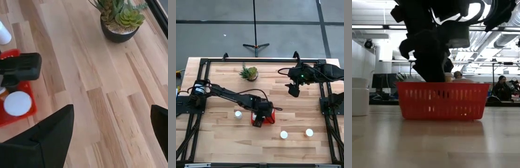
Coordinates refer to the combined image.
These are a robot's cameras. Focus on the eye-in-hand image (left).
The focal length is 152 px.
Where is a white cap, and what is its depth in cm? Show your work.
Position in the image: (18, 102)
Endpoints: (3, 103), (31, 103)
Apparent size = 31 - 3 = 28 px
True size ≈ 5.0 cm
Distance from the camera = focal length · true size / apparent size = 152 · 5.0 / 28 = 27.1 cm
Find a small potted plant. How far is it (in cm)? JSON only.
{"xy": [119, 18], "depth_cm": 36.0}
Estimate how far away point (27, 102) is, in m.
0.283
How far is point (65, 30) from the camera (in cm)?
42.2
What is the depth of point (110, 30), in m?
0.364
